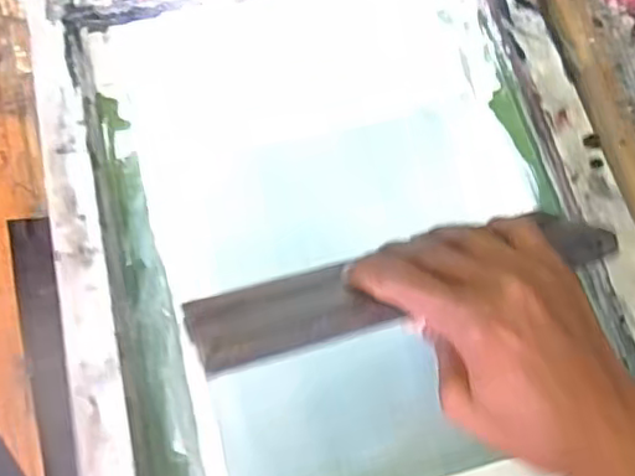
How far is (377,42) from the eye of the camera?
58.0cm

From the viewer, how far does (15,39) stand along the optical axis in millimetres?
600

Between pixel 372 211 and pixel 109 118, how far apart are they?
20.5cm

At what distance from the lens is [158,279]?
51.7 centimetres

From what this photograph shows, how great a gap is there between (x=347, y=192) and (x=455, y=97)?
0.110m

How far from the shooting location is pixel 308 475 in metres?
0.466

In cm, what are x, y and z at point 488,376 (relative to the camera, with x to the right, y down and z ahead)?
(7.4, 5.9, 31.3)

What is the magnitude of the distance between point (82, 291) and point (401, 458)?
0.222 m

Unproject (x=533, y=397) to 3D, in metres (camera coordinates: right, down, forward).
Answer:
(0.092, 0.067, 0.308)

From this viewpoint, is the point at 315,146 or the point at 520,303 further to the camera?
the point at 315,146

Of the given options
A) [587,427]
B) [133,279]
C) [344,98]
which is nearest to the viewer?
[587,427]

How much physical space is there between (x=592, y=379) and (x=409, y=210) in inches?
9.56

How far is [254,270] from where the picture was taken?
523mm

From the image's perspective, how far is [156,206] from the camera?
0.541 m

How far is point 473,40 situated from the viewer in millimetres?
563

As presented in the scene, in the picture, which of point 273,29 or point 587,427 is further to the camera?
point 273,29

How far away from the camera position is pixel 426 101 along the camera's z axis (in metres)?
0.555

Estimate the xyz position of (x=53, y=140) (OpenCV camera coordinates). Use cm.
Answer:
(-17.3, -6.6, 51.5)

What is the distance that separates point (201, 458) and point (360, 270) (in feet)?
0.604

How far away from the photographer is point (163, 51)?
585mm

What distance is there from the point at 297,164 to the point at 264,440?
19.9 centimetres

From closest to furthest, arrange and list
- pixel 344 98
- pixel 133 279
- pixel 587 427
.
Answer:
1. pixel 587 427
2. pixel 133 279
3. pixel 344 98
